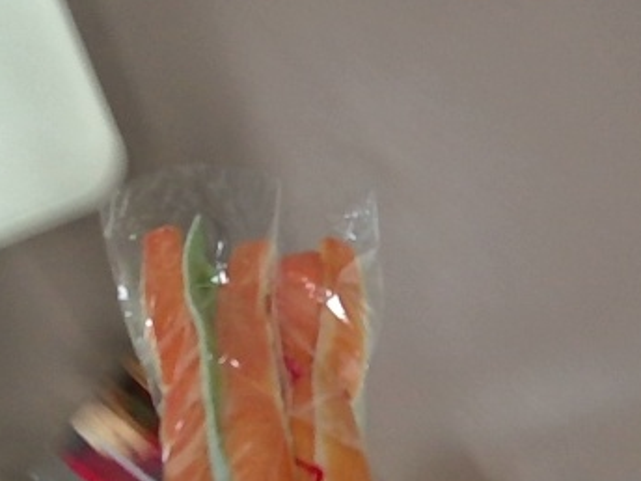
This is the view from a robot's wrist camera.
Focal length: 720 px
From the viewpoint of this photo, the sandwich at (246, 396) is 12.9 cm away.
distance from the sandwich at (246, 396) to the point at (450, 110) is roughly 36.7 cm
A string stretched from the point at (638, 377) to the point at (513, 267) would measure 11.7 cm.
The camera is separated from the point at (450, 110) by 46.4 cm.
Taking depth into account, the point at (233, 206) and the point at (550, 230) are 20.9 cm apart.
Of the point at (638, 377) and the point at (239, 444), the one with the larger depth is the point at (638, 377).
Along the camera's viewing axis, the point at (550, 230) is 47.6 cm out.
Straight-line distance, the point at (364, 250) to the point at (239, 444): 35.4 cm.
